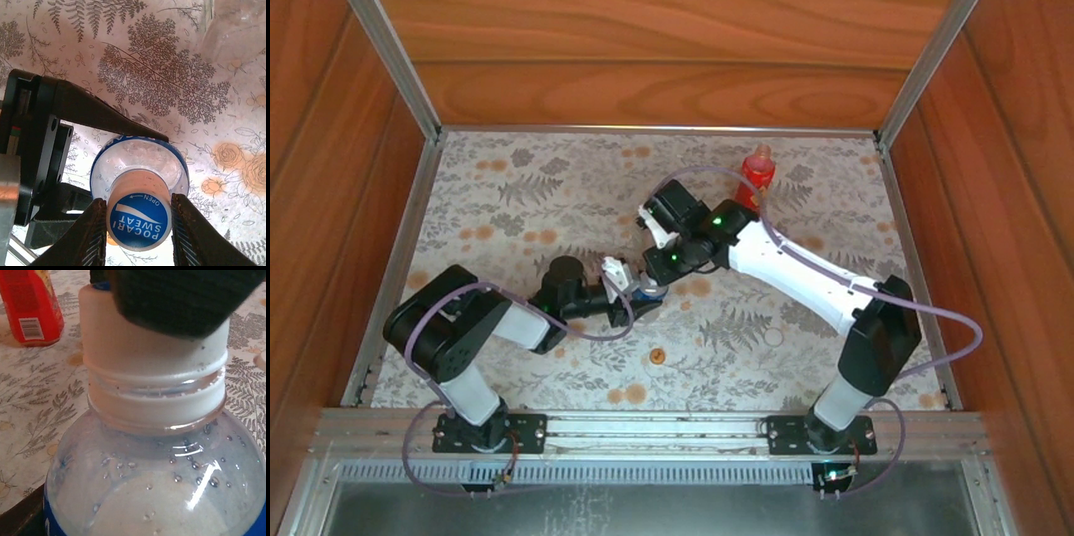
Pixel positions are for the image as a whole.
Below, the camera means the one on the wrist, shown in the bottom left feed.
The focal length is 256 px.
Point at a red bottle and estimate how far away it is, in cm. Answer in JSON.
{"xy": [19, 283], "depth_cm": 29.4}
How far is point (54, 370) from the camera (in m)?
0.305
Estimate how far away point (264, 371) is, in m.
0.300
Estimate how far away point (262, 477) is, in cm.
6.7
